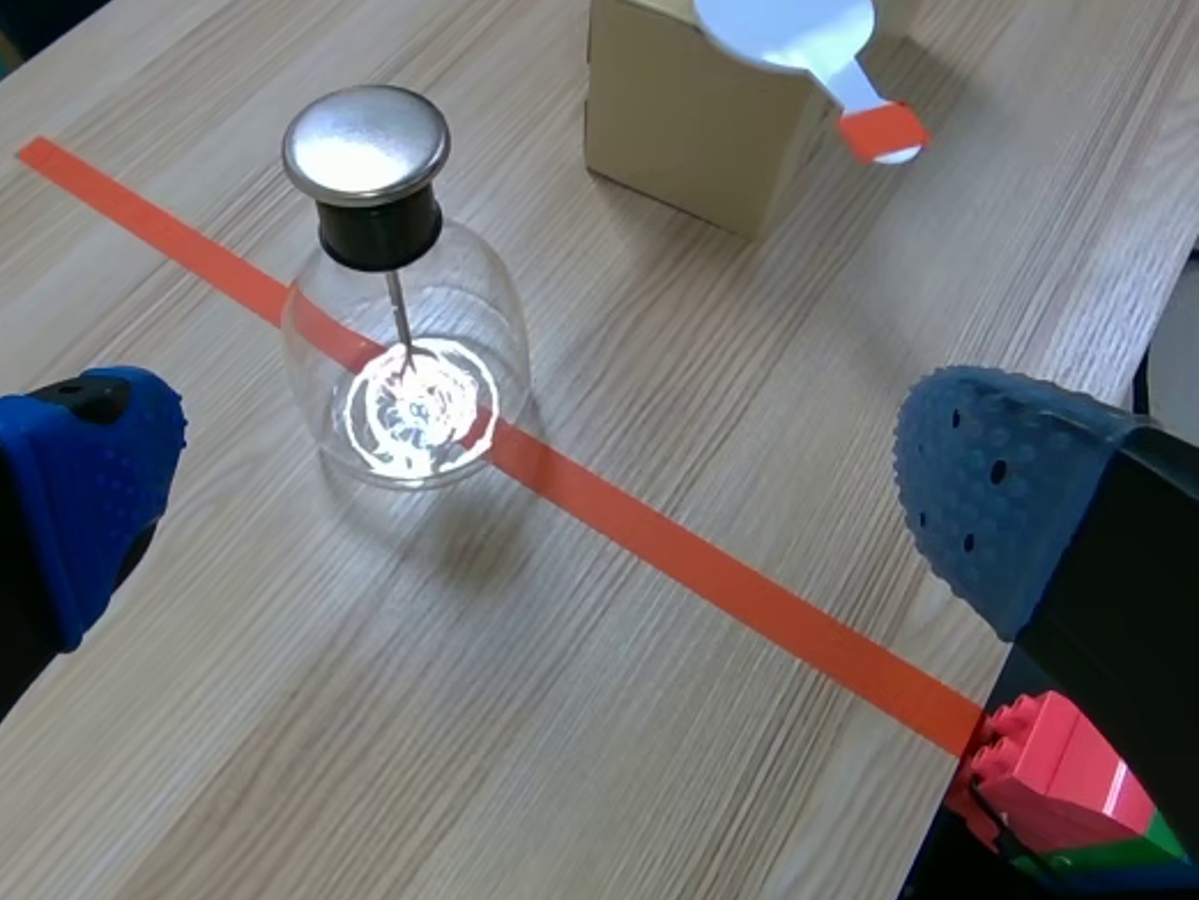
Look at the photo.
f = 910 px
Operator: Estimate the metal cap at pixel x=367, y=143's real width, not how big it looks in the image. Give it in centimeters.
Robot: Something like 5 centimeters.
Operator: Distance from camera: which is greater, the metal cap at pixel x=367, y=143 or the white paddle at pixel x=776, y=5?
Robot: The white paddle is deeper.
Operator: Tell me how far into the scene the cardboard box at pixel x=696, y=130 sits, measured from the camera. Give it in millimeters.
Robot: That's 393 millimeters.
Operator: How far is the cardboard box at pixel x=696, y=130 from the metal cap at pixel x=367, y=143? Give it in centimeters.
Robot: Estimated: 19 centimeters.
